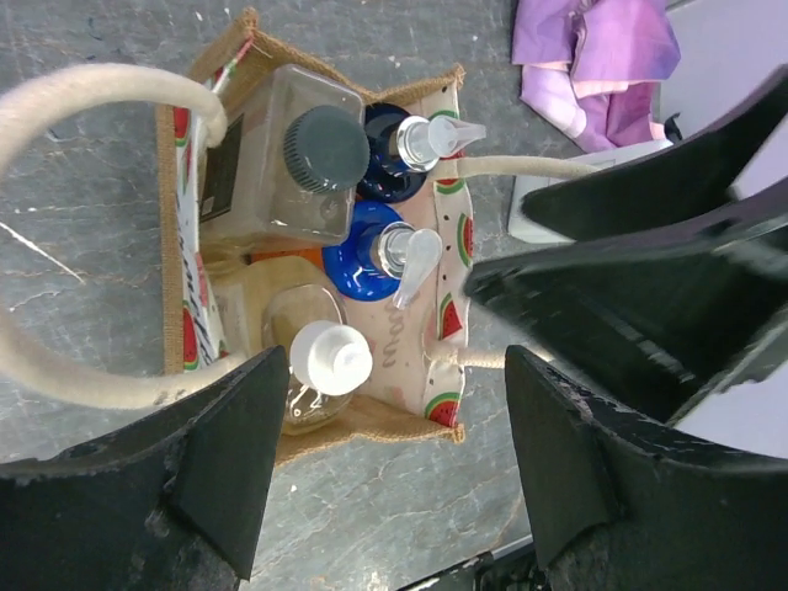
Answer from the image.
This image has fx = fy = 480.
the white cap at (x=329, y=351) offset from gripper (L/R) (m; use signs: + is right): -0.027
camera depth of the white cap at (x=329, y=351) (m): 0.199
